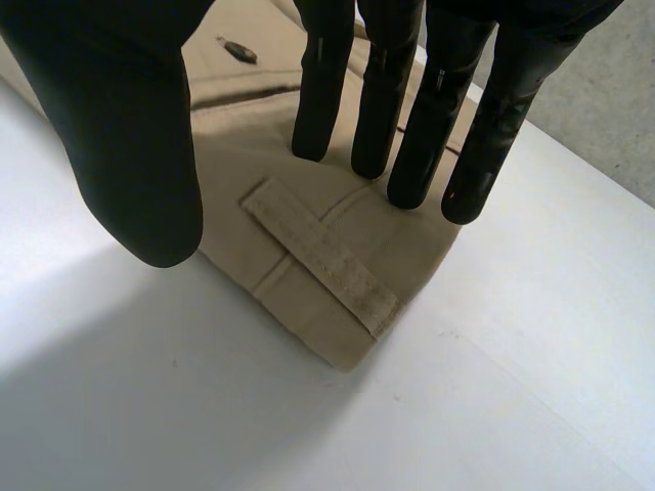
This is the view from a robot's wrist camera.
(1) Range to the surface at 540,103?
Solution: 59.0 centimeters
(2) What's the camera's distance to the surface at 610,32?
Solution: 52.2 centimeters
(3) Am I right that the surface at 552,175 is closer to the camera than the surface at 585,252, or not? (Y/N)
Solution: N
